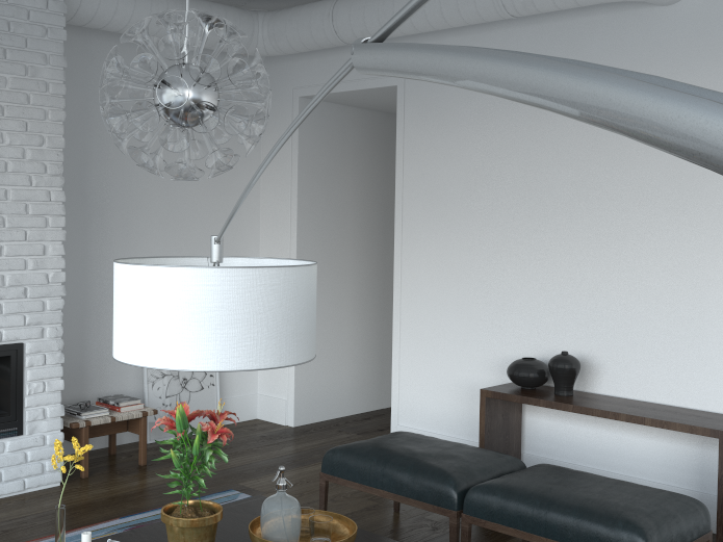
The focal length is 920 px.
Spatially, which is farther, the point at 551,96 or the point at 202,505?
the point at 202,505

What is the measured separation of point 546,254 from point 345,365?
93.9 inches

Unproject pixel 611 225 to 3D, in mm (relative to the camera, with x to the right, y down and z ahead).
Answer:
(1362, -251, 5088)

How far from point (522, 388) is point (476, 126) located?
162cm

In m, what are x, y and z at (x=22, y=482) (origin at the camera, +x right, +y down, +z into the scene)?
(-1.88, 1.17, 5.08)

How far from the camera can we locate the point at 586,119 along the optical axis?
400mm

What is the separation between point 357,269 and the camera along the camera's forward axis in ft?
23.9

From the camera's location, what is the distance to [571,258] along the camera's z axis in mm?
5259

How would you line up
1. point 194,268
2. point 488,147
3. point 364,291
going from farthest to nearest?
point 364,291 > point 488,147 > point 194,268

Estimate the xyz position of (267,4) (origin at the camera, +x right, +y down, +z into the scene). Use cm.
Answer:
(-68, -192, 658)

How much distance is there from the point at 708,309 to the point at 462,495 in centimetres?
170

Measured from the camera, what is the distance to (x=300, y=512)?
3.23 metres

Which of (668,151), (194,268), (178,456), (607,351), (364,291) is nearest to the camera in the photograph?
(668,151)

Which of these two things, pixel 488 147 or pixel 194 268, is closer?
pixel 194 268

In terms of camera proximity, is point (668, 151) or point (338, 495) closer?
point (668, 151)

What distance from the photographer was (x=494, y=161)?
558 cm

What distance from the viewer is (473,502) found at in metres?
3.92

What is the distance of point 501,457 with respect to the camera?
4.36 metres

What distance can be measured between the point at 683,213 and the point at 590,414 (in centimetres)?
114

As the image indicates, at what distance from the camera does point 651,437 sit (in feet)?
16.3

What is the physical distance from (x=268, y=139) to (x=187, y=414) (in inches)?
165

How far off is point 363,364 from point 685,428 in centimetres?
335

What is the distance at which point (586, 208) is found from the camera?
204 inches
